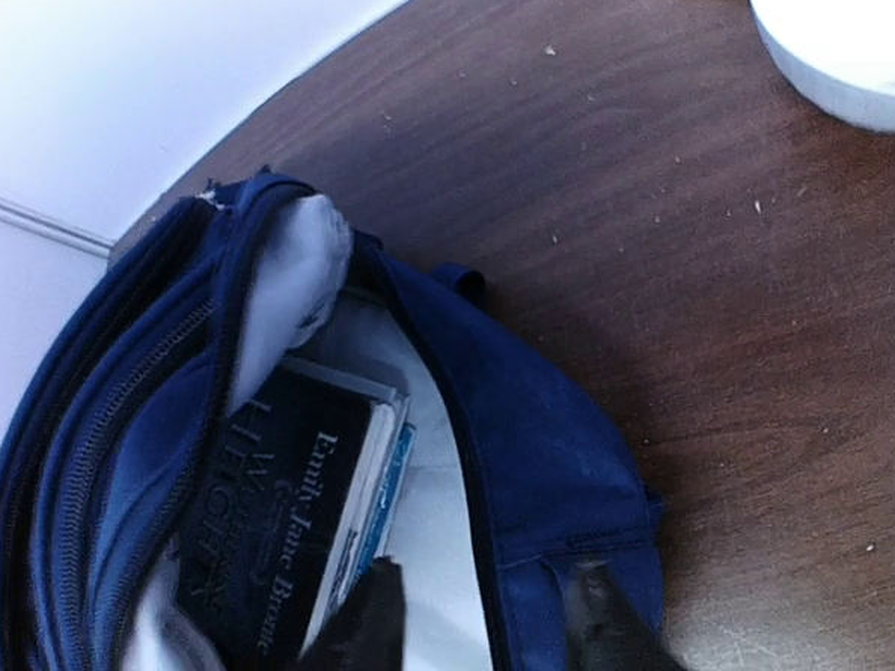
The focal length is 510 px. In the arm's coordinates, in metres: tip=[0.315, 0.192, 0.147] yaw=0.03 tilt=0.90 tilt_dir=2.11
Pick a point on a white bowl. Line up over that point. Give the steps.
White bowl: at (852, 18)
Spot straight below the gripper: (610, 533)
Gap right in the picture ≈ 0.137 m
Gap up in the picture ≈ 0.183 m
Picture right, in the arm's axes = (cos(yaw), sin(yaw)) = (cos(0.03), sin(0.03)) = (1.000, 0.030)
Picture up, in the arm's axes = (-sin(yaw), cos(yaw)) = (-0.030, 1.000)
Move = gap right × picture right + gap up × picture up = 0.137 × (1.000, 0.030) + 0.183 × (-0.030, 1.000) = (0.132, 0.187) m
New position = tip + move = (0.315, 0.192) + (0.132, 0.187) = (0.447, 0.379) m
Length of the move = √(0.132² + 0.187²) = 0.229 m
Lined up before the move (within 0.02 m)? 0.229 ≥ 0.02, so no
